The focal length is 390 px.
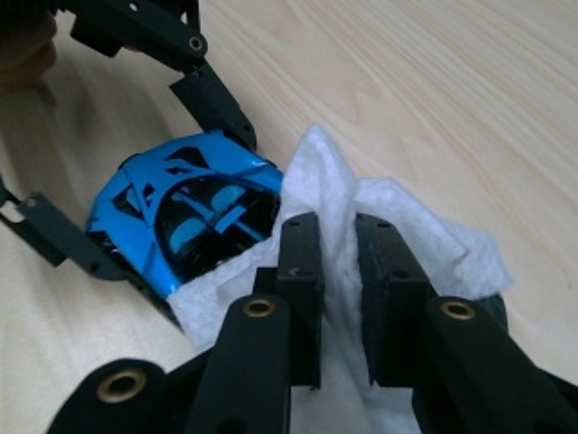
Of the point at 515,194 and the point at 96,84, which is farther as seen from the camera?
the point at 96,84

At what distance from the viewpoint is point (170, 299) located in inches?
4.09

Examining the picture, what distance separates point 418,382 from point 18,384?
0.128m

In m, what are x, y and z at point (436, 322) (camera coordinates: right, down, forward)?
(0.024, 0.017, 0.064)

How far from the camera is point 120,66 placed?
20.9 centimetres

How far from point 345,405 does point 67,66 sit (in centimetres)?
21.5

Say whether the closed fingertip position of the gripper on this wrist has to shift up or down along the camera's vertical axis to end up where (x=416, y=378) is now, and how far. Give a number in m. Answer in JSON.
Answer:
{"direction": "down", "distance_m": 0.022}

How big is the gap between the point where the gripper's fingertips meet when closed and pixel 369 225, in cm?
2.1

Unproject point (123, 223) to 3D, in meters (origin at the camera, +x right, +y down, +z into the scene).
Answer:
(-0.056, 0.002, 0.133)

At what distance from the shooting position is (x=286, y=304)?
0.070 meters

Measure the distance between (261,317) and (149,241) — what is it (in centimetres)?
7.6

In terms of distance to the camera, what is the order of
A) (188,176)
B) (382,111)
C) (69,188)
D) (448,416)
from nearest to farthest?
(448,416), (188,176), (69,188), (382,111)

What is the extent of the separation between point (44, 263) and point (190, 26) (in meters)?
0.106

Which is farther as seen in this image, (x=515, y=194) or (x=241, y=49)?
(x=241, y=49)

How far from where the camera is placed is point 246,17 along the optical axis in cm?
23.3

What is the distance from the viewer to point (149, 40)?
0.453 ft

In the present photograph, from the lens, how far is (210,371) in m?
0.055

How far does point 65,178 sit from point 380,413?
15.6 centimetres

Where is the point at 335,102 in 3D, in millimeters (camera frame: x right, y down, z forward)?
(23, -58, 198)

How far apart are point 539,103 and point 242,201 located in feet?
0.547

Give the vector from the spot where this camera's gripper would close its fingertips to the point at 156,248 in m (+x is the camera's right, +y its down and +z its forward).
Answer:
(-0.054, 0.002, 0.016)

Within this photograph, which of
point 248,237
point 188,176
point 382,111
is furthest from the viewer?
point 382,111

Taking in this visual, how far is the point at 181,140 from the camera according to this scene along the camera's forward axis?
15.4cm

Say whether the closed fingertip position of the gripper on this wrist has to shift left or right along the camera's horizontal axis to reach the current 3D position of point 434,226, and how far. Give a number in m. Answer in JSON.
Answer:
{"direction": "right", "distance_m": 0.028}

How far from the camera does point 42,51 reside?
157 mm

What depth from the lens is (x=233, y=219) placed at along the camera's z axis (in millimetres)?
127
